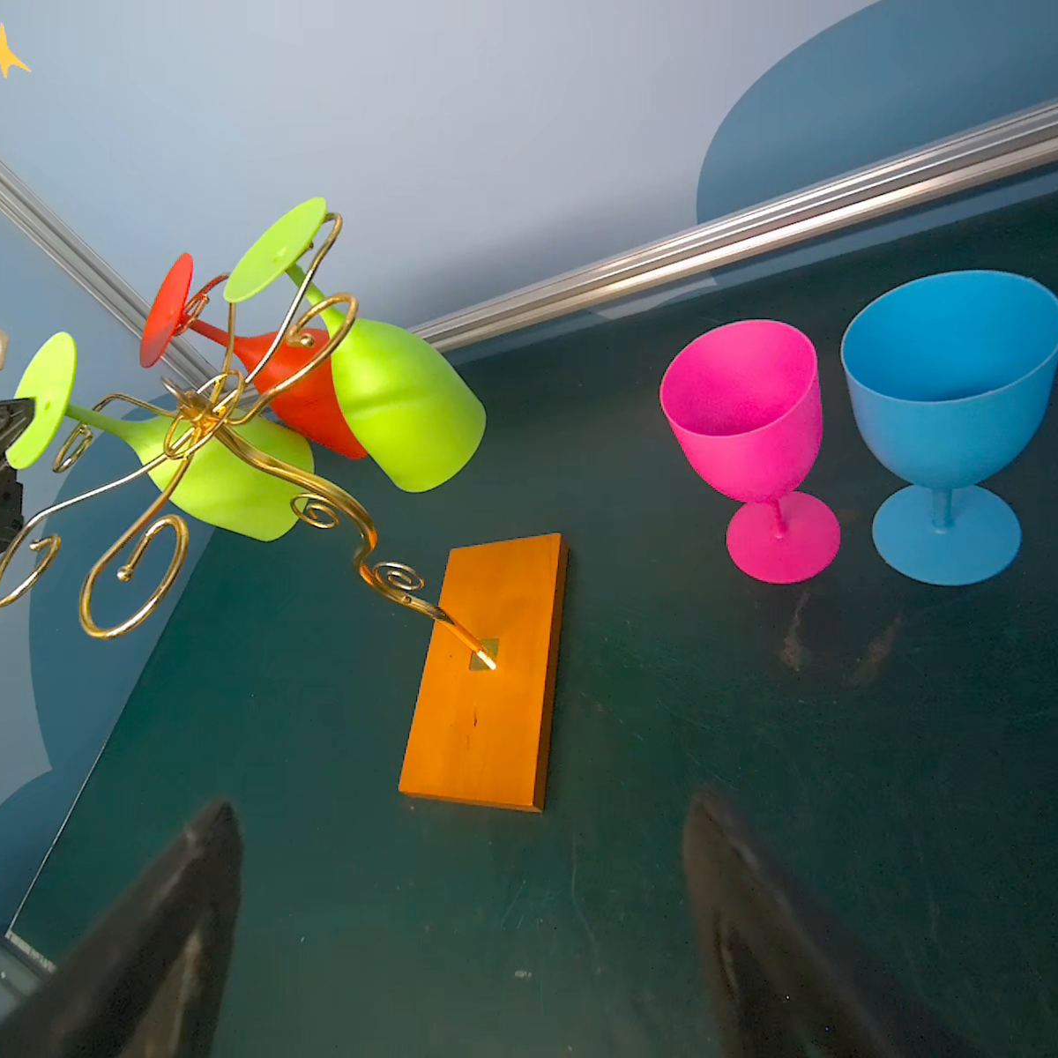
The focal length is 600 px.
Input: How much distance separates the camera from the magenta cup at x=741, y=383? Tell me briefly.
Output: Along the camera's viewing axis, the magenta cup at x=741, y=383 is 38.6 centimeters out.
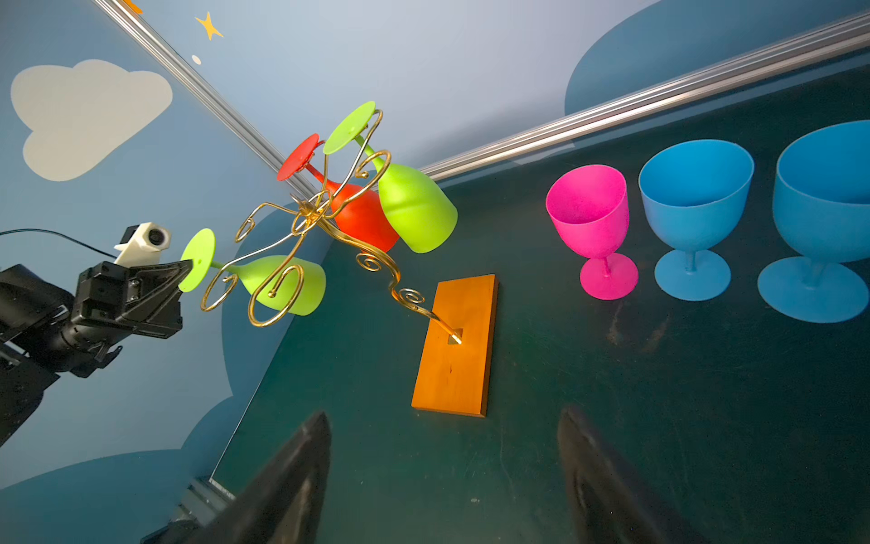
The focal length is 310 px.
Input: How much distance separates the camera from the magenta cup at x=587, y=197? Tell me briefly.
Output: Along the camera's viewing axis, the magenta cup at x=587, y=197 is 38.7 centimeters out.
